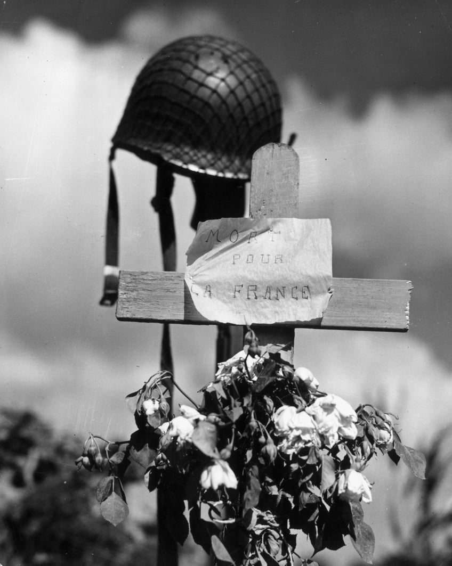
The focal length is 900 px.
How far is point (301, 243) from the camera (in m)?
1.231
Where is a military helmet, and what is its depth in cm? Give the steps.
Location: (195, 132)
Edges: (111, 304), (236, 42)
Span in pixels = sqrt((236 - 111)^2 + (304 - 42)^2) = 290 px
Actual span ≈ 50.6 cm
Distance from the camera = focal length * actual span / span in pixels = 900 * 50.6 / 290 = 157.0 cm
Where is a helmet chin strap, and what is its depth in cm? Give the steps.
Location: (111, 243)
Edges: (110, 305), (113, 150)
Span in pixels = sqrt((113 - 110)^2 + (305 - 150)^2) = 155 px
Actual span ≈ 27.9 cm
Distance from the camera = focal length * actual span / span in pixels = 900 * 27.9 / 155 = 162.0 cm
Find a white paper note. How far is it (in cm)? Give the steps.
Location: (261, 270)
Edges: (185, 273), (331, 267)
Span in pixels = sqrt((331 - 185)^2 + (273 - 267)^2) = 146 px
Actual span ≈ 20.1 cm
Distance from the camera = focal length * actual span / span in pixels = 900 * 20.1 / 146 = 123.9 cm
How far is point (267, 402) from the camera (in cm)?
109.6
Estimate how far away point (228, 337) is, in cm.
163.0
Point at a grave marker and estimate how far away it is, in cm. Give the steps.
Location: (270, 204)
Edges: (120, 272), (410, 284)
Span in pixels = sqrt((410 - 120)^2 + (284 - 272)^2) = 290 px
Actual span ≈ 40.9 cm
Distance from the camera = focal length * actual span / span in pixels = 900 * 40.9 / 290 = 126.9 cm
